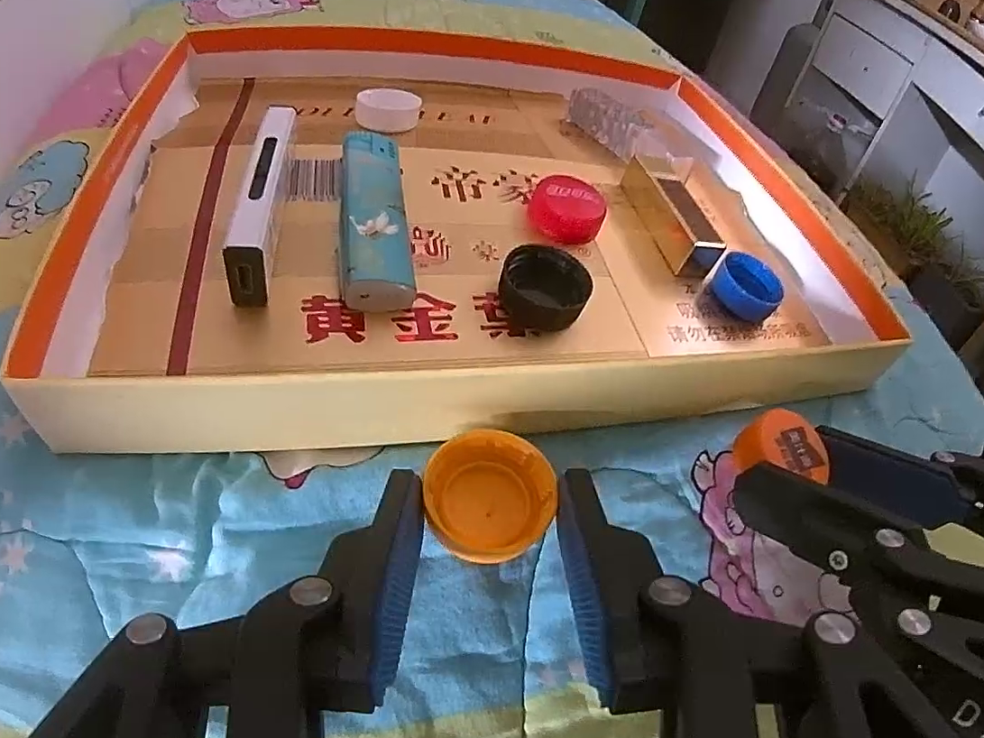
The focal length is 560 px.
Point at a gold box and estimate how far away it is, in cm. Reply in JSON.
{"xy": [675, 223], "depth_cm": 21.4}
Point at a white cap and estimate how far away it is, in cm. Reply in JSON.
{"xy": [389, 110], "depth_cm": 23.0}
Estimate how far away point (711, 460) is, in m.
0.161
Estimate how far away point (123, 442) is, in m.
0.115
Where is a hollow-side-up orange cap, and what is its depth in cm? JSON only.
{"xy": [492, 507], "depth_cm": 12.6}
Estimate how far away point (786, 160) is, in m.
0.357
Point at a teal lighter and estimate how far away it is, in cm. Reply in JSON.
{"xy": [373, 223], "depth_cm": 17.4}
